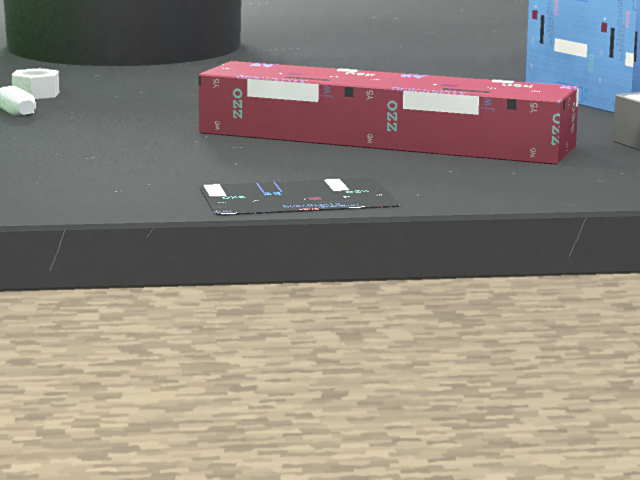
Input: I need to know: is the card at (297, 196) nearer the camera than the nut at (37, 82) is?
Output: Yes.
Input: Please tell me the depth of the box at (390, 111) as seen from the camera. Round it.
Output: 88cm.
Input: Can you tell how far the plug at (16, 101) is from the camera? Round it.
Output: 95cm.
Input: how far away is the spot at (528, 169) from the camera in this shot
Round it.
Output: 84cm.
